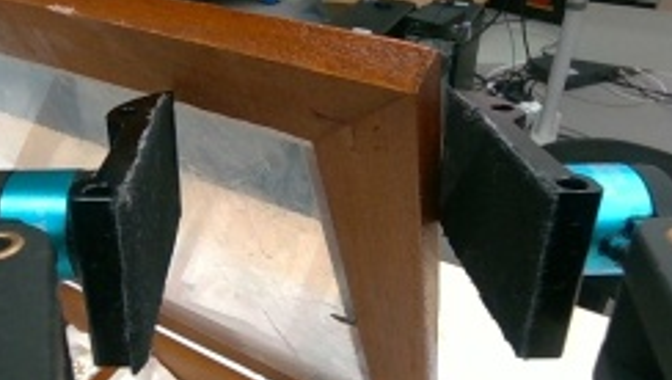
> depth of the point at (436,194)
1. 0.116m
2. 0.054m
1
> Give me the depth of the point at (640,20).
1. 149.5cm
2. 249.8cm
1
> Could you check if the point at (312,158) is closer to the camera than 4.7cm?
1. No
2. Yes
1
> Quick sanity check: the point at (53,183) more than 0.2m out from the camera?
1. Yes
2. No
2
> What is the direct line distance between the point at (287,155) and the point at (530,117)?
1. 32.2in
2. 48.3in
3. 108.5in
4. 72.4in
4
